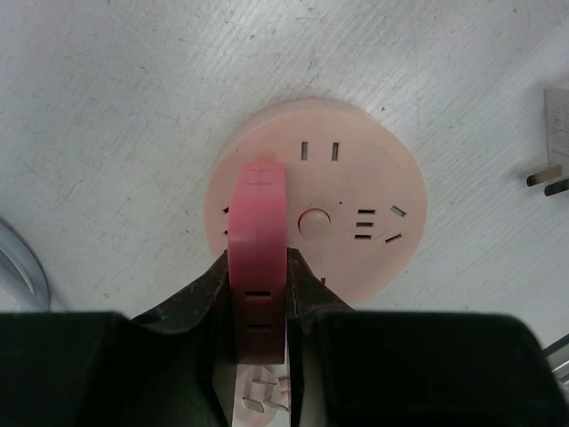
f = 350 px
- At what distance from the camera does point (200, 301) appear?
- ~8.7 cm
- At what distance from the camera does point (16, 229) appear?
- ~18.9 cm
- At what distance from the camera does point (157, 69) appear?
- ~15.5 cm
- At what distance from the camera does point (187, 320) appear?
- ~7.3 cm
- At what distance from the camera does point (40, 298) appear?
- ~19.6 cm
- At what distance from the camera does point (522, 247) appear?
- ~19.6 cm
